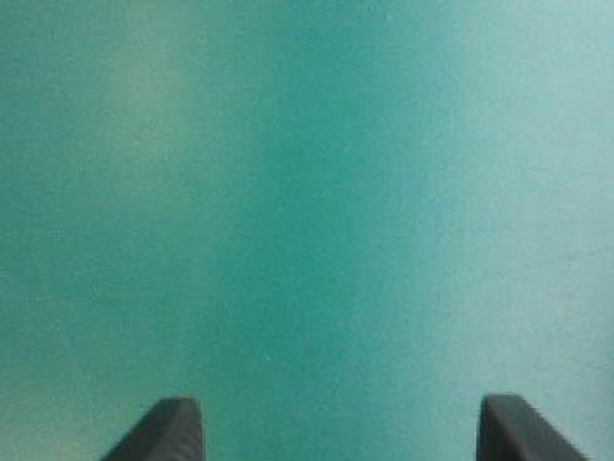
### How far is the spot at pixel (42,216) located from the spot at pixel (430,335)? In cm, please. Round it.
Around 16 cm, point to point.

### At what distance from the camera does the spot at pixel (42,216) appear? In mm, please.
Depth: 341 mm.

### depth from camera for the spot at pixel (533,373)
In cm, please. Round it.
30 cm, roughly.

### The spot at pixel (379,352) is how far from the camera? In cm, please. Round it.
Around 31 cm.

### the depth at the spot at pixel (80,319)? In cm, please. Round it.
I'd estimate 32 cm.

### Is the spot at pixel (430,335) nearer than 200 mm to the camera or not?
No

